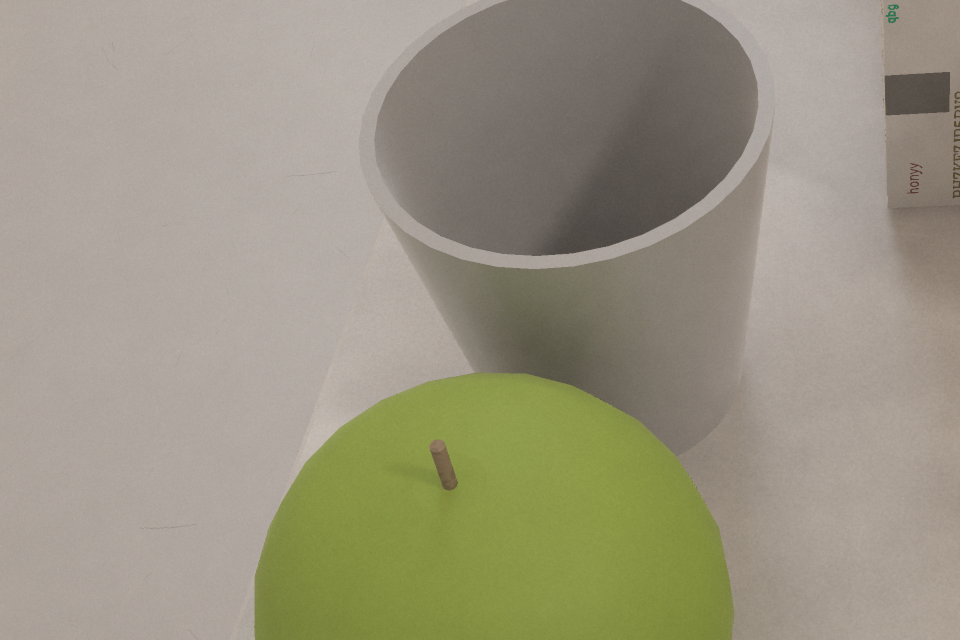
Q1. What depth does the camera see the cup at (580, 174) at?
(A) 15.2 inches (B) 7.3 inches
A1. (A) 15.2 inches

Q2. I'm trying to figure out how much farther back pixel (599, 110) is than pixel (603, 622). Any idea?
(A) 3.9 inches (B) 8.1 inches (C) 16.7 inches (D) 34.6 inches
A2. (A) 3.9 inches

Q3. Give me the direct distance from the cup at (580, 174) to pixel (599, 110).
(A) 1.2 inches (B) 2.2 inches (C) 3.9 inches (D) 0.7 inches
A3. (D) 0.7 inches

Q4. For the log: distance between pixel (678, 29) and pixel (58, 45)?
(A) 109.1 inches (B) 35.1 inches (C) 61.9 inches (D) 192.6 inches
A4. (C) 61.9 inches

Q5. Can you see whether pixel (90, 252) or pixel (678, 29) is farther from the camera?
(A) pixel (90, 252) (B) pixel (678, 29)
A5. (A) pixel (90, 252)

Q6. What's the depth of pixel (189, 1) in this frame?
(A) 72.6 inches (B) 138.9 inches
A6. (A) 72.6 inches

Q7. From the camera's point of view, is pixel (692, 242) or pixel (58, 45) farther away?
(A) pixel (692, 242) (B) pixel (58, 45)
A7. (B) pixel (58, 45)

